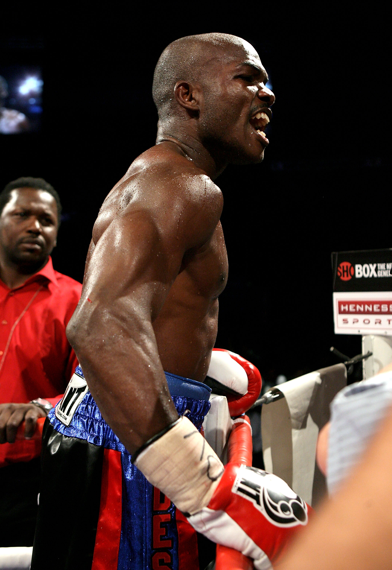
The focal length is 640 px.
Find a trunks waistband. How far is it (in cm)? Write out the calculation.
Location: (105, 435)
Edge pixels: (56, 430), (210, 393)
Size in pixels = sqrt((210 - 56)**2 + (430 - 393)**2) = 158 px
True size ~ 26.8 cm
Distance = focal length * true size / size in pixels = 640 * 26.8 / 158 = 108.6 cm
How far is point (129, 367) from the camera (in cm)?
83.3
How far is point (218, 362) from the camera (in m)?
1.48
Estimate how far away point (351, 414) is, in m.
0.59
